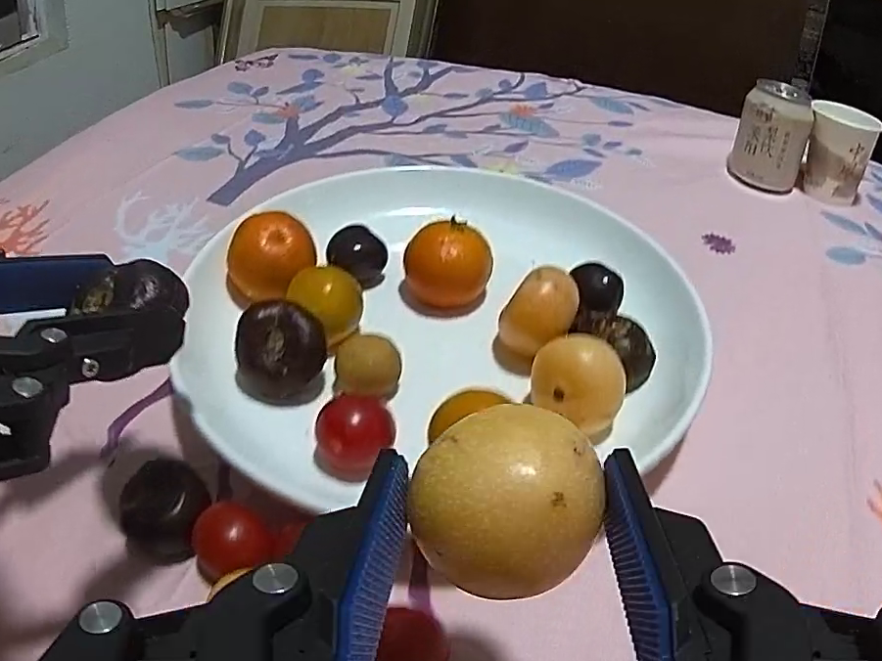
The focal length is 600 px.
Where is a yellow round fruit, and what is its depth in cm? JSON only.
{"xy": [505, 505], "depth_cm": 10.5}
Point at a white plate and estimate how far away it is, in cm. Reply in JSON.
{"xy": [533, 223], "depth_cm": 37.1}
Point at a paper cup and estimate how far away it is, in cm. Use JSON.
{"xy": [843, 139], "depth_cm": 45.4}
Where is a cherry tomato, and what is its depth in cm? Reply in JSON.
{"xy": [228, 536], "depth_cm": 18.1}
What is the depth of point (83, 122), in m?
1.174
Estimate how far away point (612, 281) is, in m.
0.304
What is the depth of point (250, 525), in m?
0.186
